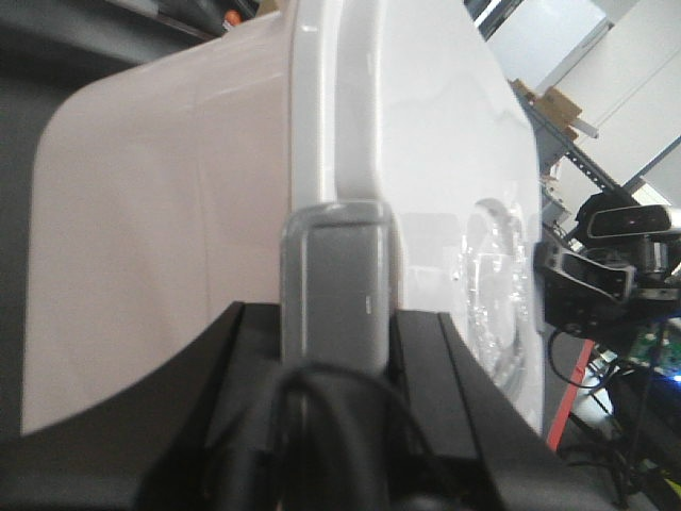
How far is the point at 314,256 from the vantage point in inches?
3.98

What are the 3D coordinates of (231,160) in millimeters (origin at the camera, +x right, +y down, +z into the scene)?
(-27, -21, 147)

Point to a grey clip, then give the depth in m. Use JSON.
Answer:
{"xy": [335, 267], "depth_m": 0.101}

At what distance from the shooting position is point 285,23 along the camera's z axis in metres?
0.130

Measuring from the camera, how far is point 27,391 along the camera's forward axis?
21.8 cm

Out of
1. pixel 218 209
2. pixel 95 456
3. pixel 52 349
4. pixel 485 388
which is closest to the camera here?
pixel 95 456

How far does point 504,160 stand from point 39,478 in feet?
0.670

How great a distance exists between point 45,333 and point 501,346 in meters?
0.175

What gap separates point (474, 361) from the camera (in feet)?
0.316

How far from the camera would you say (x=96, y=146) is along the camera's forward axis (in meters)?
0.181

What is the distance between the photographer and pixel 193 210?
155mm

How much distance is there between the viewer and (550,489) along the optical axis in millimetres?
62

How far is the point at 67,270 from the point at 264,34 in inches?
4.51

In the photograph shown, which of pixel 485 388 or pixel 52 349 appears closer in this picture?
pixel 485 388

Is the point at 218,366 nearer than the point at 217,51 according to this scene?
Yes

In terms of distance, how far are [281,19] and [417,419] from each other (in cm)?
10.1

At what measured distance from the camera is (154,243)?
16.4 cm

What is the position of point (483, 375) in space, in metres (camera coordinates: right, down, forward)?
(0.027, 0.024, 0.092)
